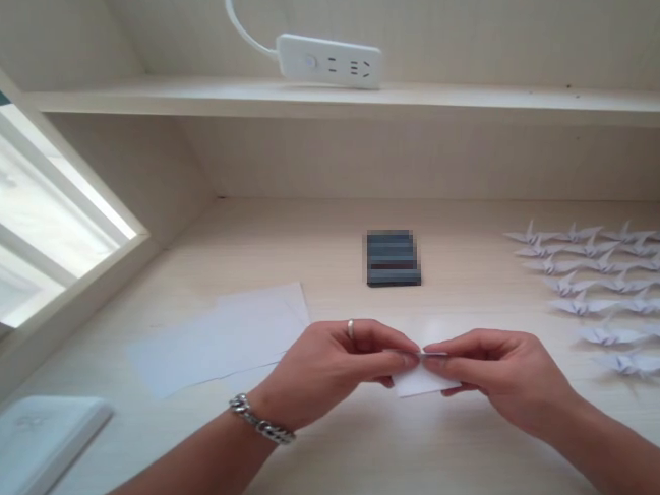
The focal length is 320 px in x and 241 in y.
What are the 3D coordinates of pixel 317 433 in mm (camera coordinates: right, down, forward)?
(-12, 210, 260)

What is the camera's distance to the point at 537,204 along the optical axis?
1.950 ft

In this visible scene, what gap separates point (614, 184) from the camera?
554 millimetres

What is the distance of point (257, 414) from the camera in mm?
208

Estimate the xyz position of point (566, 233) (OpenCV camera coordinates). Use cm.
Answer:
(37.9, -3.4, 45.1)

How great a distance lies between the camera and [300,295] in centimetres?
42.1

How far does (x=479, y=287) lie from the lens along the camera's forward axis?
1.240 ft

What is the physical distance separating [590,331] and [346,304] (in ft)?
0.940

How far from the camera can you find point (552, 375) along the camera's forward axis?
0.178 m

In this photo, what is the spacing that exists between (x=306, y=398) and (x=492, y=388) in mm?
124

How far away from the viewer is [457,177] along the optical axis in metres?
0.623

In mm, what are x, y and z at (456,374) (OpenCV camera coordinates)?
(88, 122, 202)

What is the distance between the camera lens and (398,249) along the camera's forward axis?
0.476 metres

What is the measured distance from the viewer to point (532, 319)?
31.8 centimetres
